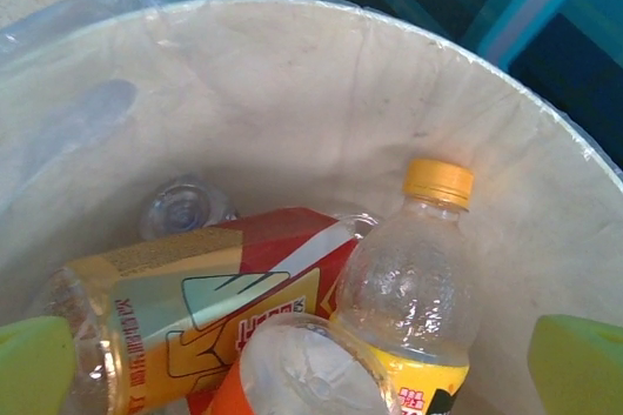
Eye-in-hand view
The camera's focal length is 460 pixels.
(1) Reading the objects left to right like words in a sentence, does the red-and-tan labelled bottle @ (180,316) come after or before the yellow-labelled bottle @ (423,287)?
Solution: Before.
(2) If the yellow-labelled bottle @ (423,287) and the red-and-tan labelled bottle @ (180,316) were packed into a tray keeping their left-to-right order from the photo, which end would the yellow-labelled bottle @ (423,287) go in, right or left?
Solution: Right.
